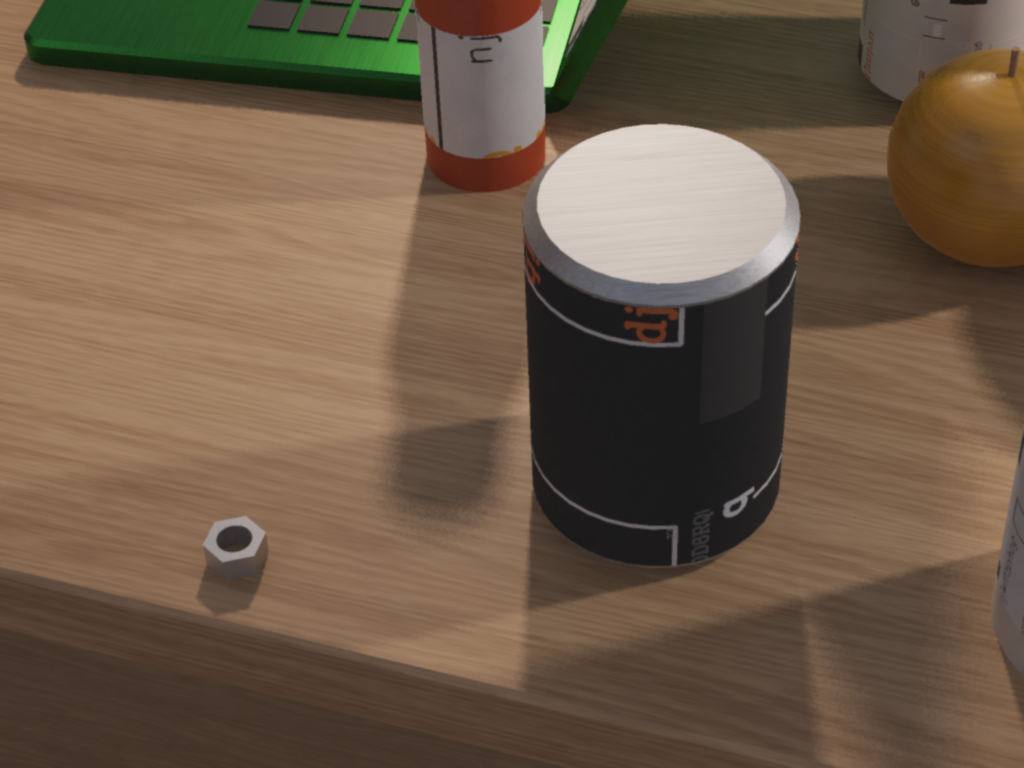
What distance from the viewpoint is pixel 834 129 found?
783mm

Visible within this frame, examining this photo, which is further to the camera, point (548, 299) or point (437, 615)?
point (437, 615)

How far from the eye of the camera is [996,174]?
2.239ft

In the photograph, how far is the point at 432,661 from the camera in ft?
2.025

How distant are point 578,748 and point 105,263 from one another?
0.247 m

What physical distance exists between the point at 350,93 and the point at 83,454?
0.193 metres

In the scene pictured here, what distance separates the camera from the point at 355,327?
0.717 metres

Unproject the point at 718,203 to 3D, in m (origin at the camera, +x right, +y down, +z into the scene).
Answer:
(0.055, -0.048, 0.585)

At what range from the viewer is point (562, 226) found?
1.903 feet

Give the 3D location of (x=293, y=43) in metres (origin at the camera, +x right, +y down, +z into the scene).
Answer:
(-0.080, -0.125, 0.810)

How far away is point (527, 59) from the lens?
0.734m

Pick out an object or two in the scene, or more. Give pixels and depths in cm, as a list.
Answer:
- nut [231, 537]: 64.8 cm

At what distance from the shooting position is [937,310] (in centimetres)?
71.4

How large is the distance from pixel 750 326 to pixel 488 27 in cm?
18.5

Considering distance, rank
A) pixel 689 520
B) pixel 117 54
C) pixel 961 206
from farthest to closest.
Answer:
pixel 117 54 > pixel 961 206 > pixel 689 520

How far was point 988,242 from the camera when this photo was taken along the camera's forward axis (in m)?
0.696

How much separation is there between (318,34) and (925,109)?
0.237m

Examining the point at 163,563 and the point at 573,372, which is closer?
the point at 573,372
